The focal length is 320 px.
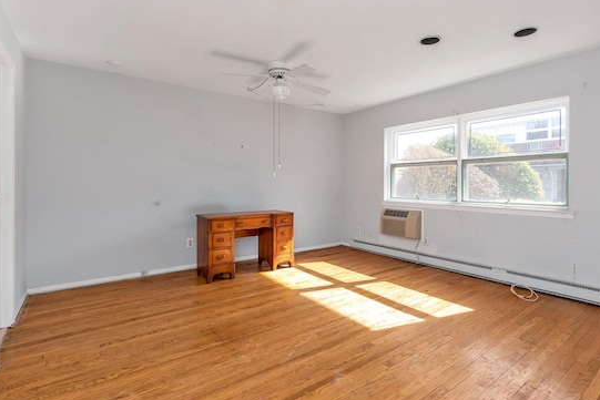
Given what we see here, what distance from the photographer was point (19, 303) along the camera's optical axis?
10.1 feet

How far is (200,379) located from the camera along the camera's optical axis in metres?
1.96

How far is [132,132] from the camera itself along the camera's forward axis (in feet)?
12.9

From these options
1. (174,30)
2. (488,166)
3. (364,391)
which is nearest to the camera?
(364,391)

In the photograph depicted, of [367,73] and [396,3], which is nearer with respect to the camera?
[396,3]

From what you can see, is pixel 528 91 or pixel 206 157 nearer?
pixel 528 91

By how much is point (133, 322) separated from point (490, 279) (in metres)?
3.84

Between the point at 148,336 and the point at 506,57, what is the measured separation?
4154 mm

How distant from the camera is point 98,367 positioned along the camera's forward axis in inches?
83.1

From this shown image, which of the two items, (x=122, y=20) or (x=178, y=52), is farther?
(x=178, y=52)

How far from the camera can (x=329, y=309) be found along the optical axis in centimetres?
298

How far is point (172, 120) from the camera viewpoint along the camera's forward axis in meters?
4.17

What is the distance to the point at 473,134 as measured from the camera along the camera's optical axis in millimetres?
4012

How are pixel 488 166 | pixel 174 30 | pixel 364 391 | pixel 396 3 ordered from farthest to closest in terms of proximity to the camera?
pixel 488 166, pixel 174 30, pixel 396 3, pixel 364 391

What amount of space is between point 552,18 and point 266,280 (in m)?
3.70

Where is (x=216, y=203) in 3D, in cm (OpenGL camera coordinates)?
(-117, -4, -457)

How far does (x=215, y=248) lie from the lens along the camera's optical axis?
12.8ft

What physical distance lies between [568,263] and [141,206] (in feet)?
15.8

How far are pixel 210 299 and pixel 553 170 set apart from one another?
152 inches

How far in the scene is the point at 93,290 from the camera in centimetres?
357

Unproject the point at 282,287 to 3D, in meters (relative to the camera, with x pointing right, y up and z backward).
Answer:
(-0.19, -0.98, -3.63)

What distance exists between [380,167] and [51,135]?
14.2 feet

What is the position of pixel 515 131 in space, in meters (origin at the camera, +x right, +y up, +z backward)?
(2.51, 0.80, -3.58)
